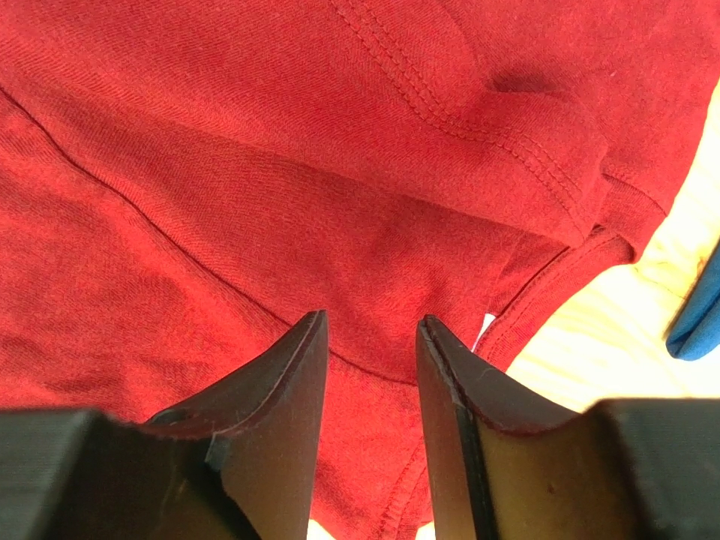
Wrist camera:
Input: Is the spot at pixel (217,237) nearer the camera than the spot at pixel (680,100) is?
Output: yes
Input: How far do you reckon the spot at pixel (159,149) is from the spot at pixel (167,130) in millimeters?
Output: 6mm
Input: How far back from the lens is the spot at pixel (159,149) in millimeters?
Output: 138mm
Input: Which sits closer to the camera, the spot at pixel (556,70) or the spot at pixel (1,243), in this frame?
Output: the spot at pixel (1,243)
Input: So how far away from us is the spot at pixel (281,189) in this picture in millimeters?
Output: 156mm
